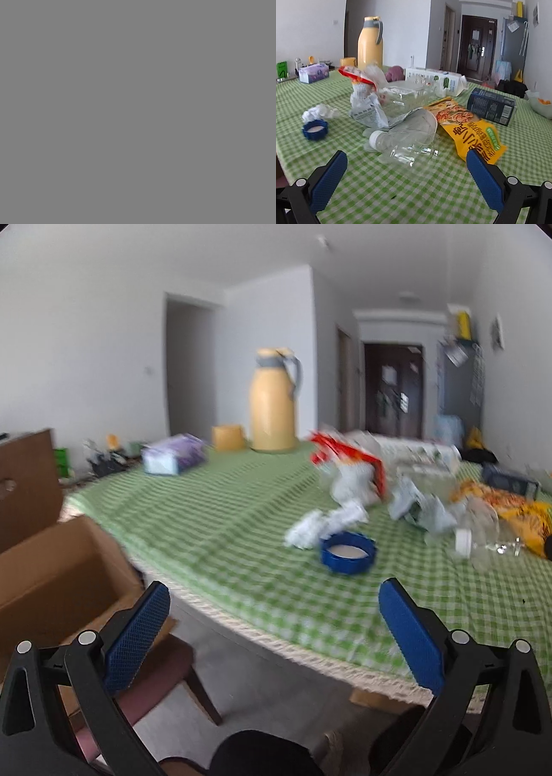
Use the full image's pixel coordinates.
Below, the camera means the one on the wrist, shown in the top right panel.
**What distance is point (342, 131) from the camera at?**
262 mm

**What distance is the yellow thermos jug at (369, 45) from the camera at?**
671 mm

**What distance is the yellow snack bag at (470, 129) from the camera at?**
221 mm

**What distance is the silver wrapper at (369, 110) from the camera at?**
251 mm

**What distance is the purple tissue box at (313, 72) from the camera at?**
545 mm

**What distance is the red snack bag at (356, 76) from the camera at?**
329 mm

